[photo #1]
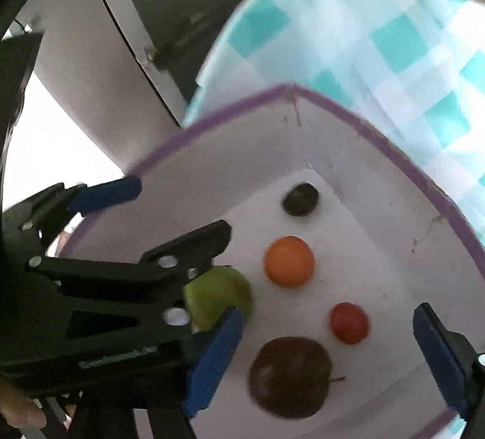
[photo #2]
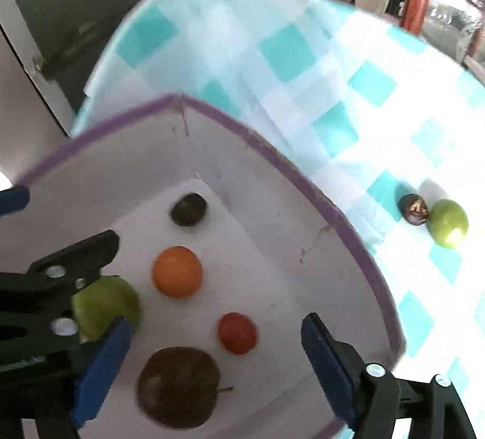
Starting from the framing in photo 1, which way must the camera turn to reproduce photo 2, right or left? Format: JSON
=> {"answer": "right"}
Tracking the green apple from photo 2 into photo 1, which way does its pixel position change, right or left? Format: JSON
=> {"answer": "right"}
